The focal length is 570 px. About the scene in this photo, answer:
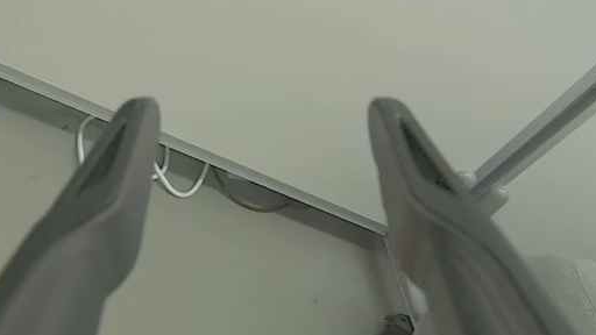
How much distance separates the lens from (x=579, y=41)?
0.745 m

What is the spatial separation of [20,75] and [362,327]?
604mm

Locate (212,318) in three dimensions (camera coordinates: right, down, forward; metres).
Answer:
(-0.108, 0.186, 0.752)

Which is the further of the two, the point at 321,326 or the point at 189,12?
the point at 321,326

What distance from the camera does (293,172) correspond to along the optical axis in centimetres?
86.5

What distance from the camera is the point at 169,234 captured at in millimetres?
794

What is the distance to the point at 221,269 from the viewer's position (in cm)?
81.4

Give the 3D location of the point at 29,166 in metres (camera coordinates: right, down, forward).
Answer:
(-0.341, -0.001, 0.722)

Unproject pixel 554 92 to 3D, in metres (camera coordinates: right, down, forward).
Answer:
(0.361, -0.106, 0.803)

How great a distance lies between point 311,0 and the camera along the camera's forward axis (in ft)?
2.183

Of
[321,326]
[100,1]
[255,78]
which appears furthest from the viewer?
[321,326]

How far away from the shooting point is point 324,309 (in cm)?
88.3

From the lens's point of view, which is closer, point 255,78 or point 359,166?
point 255,78

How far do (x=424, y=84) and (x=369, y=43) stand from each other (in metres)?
0.107

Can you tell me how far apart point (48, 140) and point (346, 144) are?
0.414m

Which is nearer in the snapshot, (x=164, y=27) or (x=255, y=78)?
(x=164, y=27)

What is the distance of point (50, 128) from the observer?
78.2 cm

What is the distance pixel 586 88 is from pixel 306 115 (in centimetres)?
39.9

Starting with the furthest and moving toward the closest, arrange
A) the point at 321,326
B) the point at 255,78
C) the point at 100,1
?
the point at 321,326 → the point at 255,78 → the point at 100,1

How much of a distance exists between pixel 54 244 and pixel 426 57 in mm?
713

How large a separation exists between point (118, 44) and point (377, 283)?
583 millimetres

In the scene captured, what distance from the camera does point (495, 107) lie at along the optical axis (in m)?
0.812

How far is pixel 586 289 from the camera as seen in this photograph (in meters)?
0.634
